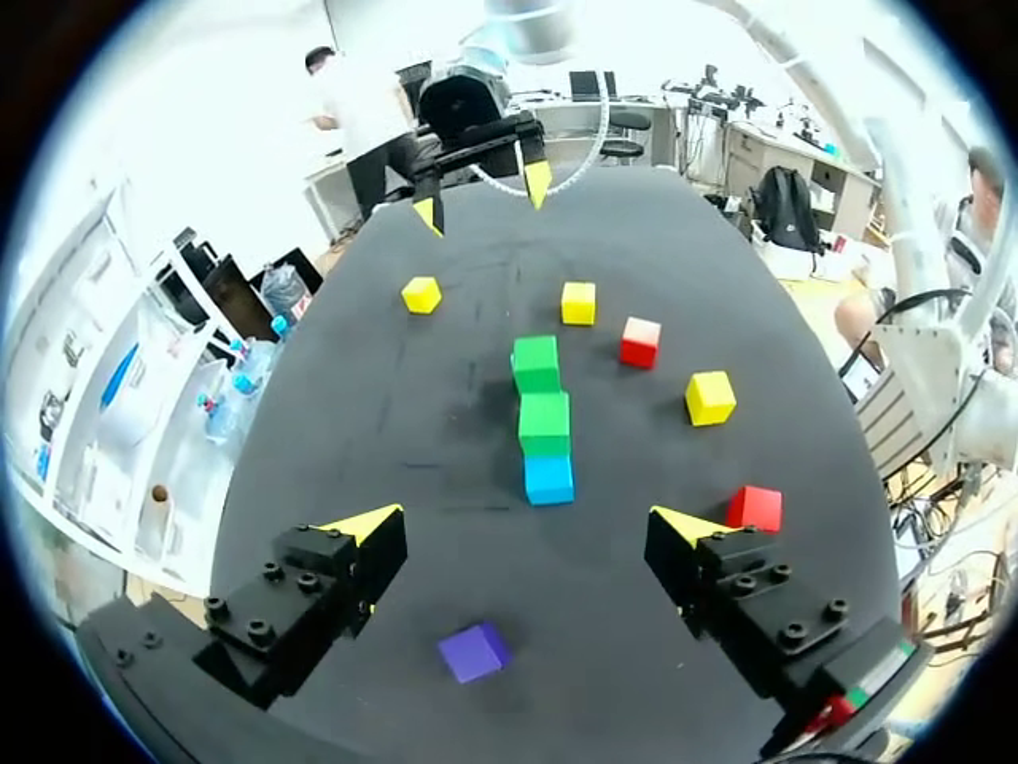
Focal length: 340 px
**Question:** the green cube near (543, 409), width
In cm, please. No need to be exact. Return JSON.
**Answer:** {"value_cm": 3}

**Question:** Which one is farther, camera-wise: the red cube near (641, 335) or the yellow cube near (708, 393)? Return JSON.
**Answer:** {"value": "red cube"}

